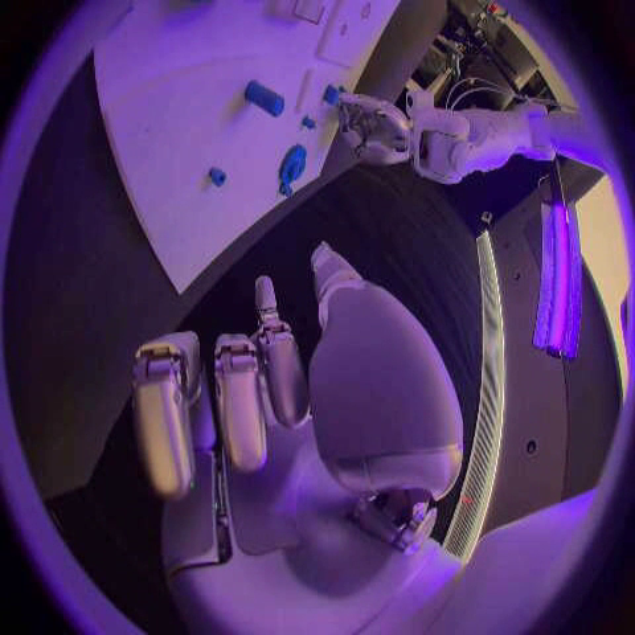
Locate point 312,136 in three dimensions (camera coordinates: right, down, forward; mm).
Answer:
(1, -257, 254)

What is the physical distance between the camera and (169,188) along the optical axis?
0.11 m

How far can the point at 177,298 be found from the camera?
22.6 centimetres

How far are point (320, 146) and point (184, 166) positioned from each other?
11.34 inches

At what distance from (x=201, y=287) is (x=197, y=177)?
0.577 ft

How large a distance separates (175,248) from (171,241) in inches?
0.46

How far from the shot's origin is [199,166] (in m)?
0.13

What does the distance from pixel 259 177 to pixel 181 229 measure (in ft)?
0.42

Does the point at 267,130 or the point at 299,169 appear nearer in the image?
the point at 267,130

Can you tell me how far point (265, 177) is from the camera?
234 millimetres

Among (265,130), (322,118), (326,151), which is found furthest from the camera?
(326,151)

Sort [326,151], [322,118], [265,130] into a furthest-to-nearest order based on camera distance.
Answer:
[326,151] → [322,118] → [265,130]

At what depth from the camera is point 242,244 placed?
316 mm

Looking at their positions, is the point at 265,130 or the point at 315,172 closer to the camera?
the point at 265,130

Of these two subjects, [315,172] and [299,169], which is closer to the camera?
[299,169]

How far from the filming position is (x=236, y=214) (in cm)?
23.3

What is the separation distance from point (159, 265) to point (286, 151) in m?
0.22

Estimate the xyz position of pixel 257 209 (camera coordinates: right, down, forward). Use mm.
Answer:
(-95, -148, 276)

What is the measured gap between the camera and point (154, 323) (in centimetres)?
19.7

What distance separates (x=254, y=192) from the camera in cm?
23.7

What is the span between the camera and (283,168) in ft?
0.81

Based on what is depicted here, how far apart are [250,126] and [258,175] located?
7.3 centimetres

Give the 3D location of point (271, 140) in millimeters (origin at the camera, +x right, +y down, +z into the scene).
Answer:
(-54, -188, 188)
